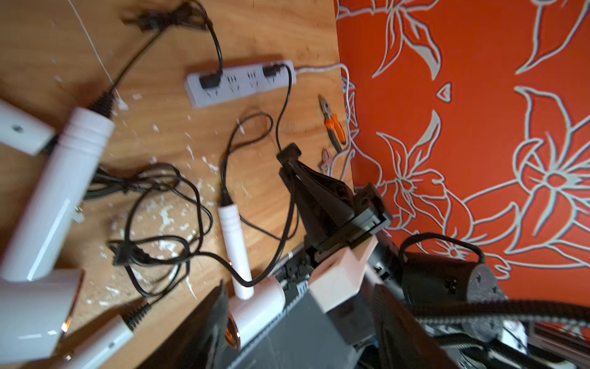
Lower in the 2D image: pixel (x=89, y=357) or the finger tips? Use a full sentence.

Pixel (x=89, y=357) is lower in the 2D image.

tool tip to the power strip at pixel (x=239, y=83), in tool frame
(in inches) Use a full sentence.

Getting the fingertips onto the power strip at pixel (x=239, y=83) requires moving 4 inches left, 3 inches up and 13 inches forward.

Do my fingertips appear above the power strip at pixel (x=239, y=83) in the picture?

No.

